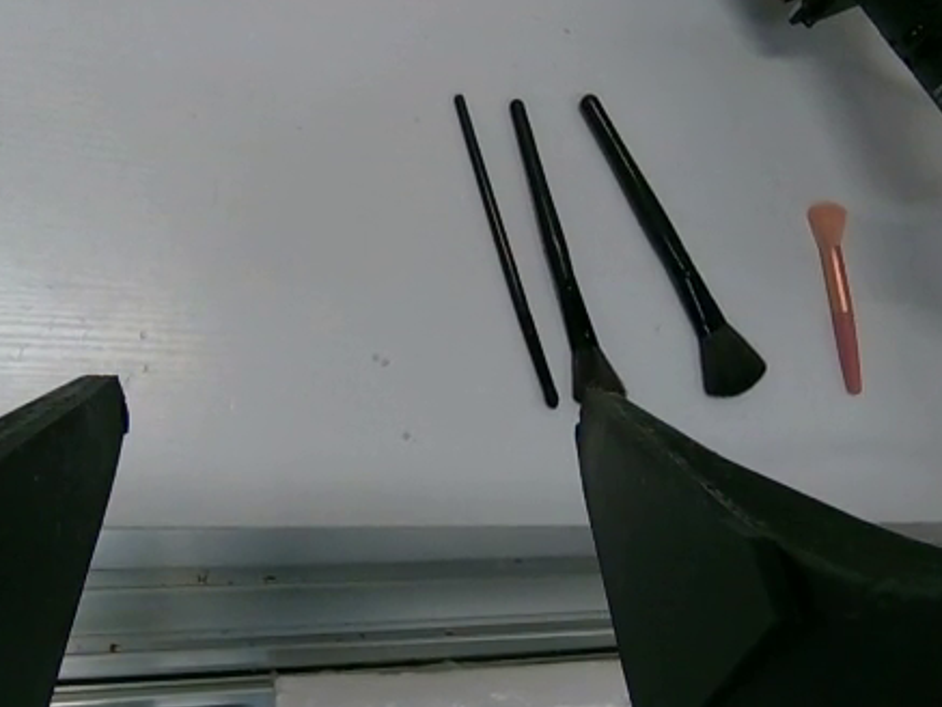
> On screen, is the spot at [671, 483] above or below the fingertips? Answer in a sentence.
In the image, the spot at [671, 483] is below the fingertips.
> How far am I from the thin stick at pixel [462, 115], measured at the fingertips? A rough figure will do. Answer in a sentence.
From the fingertips, the distance to the thin stick at pixel [462, 115] comes to 0.34 metres.
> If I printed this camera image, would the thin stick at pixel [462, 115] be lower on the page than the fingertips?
No.
